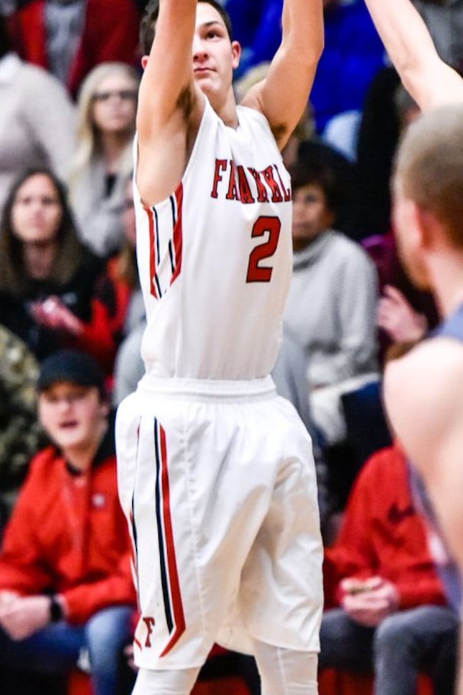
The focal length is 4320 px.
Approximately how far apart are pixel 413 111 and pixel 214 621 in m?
5.65

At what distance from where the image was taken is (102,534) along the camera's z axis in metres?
13.6

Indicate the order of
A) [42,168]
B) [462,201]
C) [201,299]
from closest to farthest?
[462,201] → [201,299] → [42,168]

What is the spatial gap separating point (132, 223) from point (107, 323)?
394mm

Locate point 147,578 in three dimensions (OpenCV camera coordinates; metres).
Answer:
(-0.17, 0.47, 8.75)

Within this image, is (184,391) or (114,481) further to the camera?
(114,481)

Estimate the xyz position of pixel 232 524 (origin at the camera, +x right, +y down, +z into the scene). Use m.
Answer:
(0.00, 0.35, 8.66)

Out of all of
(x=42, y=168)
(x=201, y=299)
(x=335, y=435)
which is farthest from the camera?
(x=42, y=168)

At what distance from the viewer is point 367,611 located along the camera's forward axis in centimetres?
1238

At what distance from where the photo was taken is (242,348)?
28.8 feet

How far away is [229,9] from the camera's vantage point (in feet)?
55.1

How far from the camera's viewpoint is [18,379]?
14.4m

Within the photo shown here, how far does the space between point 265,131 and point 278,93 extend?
0.22 metres

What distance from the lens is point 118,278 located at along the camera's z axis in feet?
48.0

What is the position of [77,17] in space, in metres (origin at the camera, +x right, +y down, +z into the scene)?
(-0.62, -1.33, 17.45)

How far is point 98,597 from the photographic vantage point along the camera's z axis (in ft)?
43.9

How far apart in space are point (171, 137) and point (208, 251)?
26 centimetres

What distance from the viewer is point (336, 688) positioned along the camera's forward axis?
42.9ft

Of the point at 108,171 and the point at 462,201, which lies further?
the point at 108,171

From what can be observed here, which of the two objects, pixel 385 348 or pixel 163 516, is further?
pixel 385 348

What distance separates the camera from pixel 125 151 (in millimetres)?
15626

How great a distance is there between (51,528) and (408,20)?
5.72 m

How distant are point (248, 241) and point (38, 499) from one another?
16.8ft
